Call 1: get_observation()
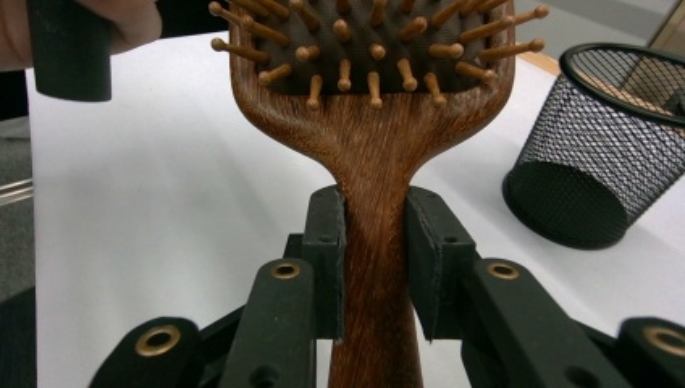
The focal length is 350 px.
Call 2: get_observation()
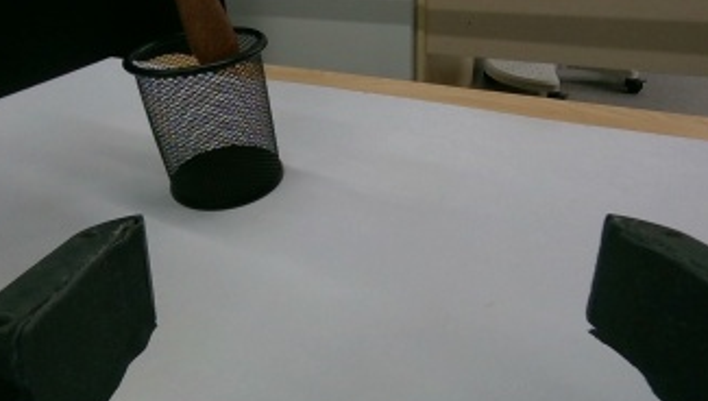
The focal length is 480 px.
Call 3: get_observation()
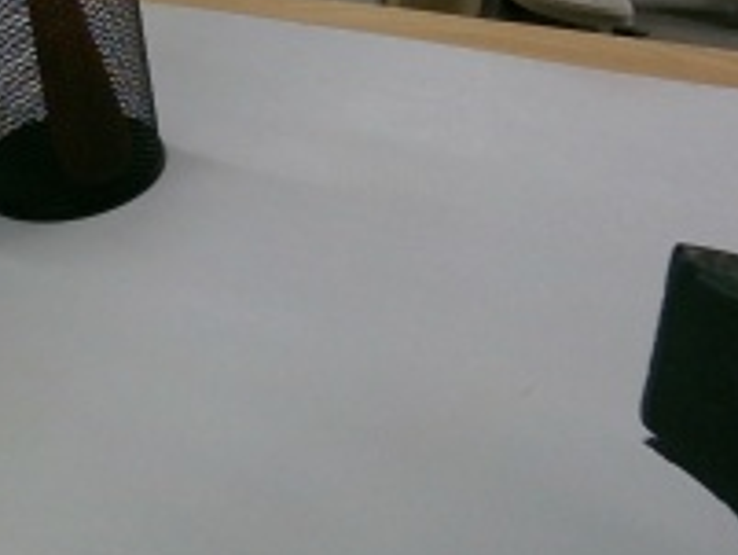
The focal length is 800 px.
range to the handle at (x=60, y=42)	26.1 cm
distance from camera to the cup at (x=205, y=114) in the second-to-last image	28.0 cm
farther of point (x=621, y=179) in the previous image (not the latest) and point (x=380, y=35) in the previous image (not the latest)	point (x=380, y=35) in the previous image (not the latest)
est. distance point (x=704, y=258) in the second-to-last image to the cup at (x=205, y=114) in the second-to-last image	25.7 cm
